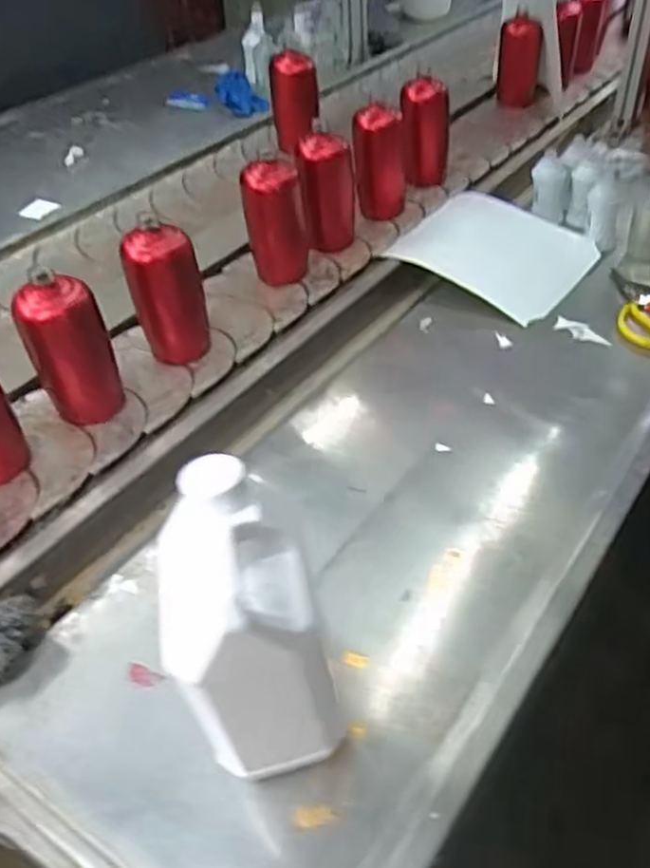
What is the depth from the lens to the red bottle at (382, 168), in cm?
118.6
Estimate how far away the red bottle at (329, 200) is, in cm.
111.4
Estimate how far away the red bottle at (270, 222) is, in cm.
105.0
